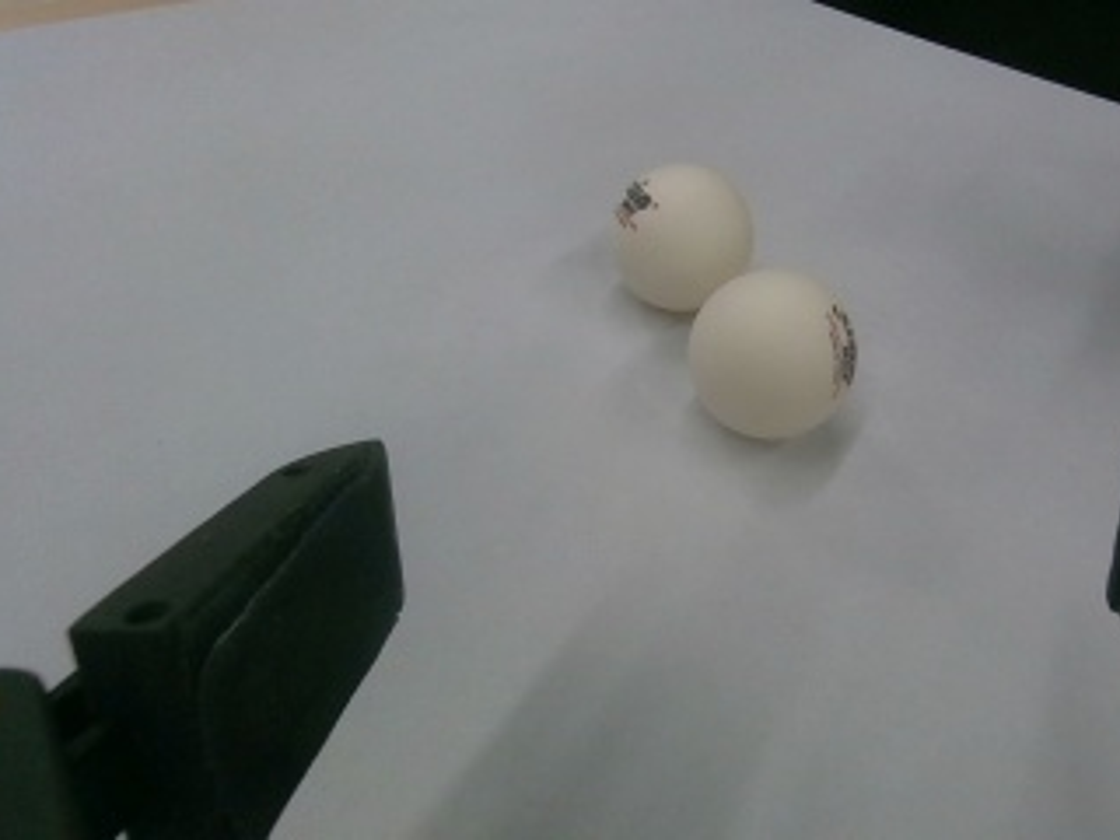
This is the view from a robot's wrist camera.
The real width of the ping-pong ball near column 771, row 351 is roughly 1.4 inches.
